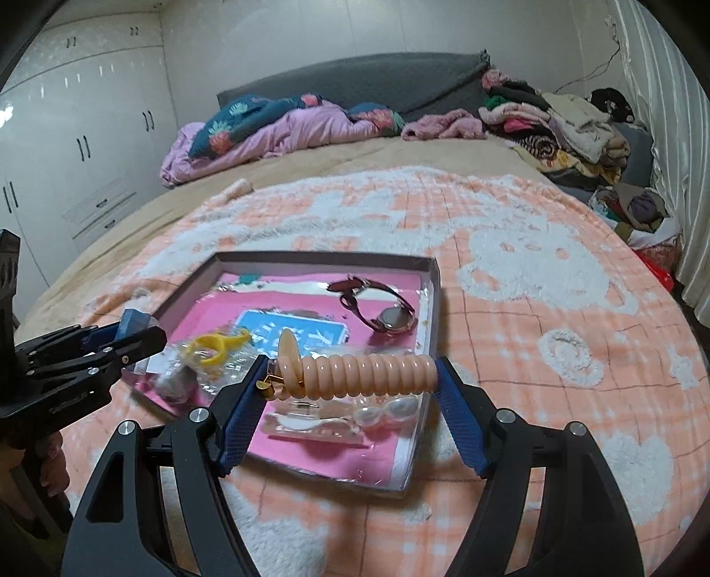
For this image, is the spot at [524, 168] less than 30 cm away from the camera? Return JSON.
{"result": false}
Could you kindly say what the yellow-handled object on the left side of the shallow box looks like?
A pair of scissors
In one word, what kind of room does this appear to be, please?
Bedroom
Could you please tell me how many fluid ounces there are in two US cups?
16 US fluid ounces
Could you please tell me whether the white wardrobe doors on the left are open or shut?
They are shut.
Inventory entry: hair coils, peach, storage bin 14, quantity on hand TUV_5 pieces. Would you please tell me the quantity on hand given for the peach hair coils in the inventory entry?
The quantity on hand is TUV_5 pieces.
